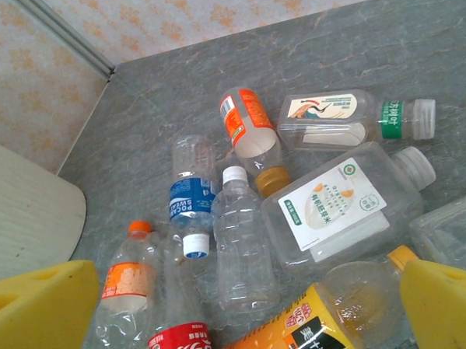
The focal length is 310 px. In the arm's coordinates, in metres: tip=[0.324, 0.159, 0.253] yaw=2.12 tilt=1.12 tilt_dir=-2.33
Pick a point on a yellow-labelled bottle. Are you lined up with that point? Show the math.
Yellow-labelled bottle: pixel (307, 326)
Spot straight below the gripper: (365, 327)
Gap right in the image ≈ -0.041 m
Gap up in the image ≈ 0.002 m
Image right, in the arm's axes = (cos(yaw), sin(yaw)) = (cos(2.12), sin(2.12)) = (-0.522, 0.853)
Image up, in the arm's axes = (-sin(yaw), cos(yaw)) = (-0.853, -0.522)
Move = gap right × image right + gap up × image up = -0.041 × (-0.522, 0.853) + 0.002 × (-0.853, -0.522) = (0.020, -0.036) m
New position = tip + move = (0.324, 0.159) + (0.020, -0.036) = (0.344, 0.123) m
Length of the move = √(0.020² + (-0.036)²) = 0.041 m
Lined up (within 0.02 m)? 0.041 ≥ 0.02, so no
